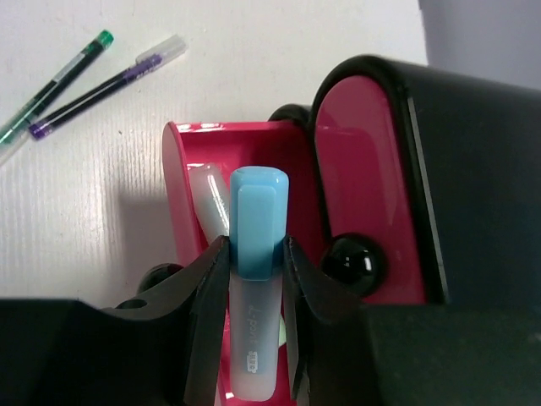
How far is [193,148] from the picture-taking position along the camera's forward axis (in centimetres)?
19.4

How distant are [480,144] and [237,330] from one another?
0.486 feet

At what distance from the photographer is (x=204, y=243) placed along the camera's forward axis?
18.5cm

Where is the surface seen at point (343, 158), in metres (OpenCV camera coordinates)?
(0.037, -0.025, 0.170)

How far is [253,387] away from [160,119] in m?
0.210

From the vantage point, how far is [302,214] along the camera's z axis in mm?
213

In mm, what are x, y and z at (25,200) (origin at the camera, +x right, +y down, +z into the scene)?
(-161, -5, 216)

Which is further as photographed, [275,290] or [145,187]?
[145,187]

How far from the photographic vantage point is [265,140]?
0.207 meters

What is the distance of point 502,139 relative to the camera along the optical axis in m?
0.177

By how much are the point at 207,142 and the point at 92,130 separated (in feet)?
0.352

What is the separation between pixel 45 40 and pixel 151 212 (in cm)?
14.3

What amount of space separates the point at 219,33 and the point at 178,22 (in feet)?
0.125

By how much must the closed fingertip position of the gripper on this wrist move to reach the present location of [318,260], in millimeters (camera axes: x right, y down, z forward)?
(36, 16, 56)

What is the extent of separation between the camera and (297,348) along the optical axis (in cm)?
8.7

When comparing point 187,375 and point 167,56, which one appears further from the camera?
point 167,56

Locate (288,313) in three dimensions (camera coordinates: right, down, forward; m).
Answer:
(0.007, 0.038, 0.121)

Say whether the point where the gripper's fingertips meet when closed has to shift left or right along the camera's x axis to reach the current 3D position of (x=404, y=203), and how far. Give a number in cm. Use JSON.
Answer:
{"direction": "right", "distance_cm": 6.3}

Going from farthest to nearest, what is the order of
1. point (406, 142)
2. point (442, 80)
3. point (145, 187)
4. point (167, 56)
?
point (167, 56)
point (145, 187)
point (442, 80)
point (406, 142)

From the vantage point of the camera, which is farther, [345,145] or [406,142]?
[345,145]

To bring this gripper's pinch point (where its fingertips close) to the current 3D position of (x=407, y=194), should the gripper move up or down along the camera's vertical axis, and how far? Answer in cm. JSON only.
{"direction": "up", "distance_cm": 2.2}

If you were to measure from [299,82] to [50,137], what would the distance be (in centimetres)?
23.7

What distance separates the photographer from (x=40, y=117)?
227 mm

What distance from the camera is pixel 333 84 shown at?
0.172m

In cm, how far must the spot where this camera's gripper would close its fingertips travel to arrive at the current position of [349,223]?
5.1

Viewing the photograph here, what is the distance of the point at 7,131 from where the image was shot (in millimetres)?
214

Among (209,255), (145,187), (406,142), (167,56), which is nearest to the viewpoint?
(209,255)
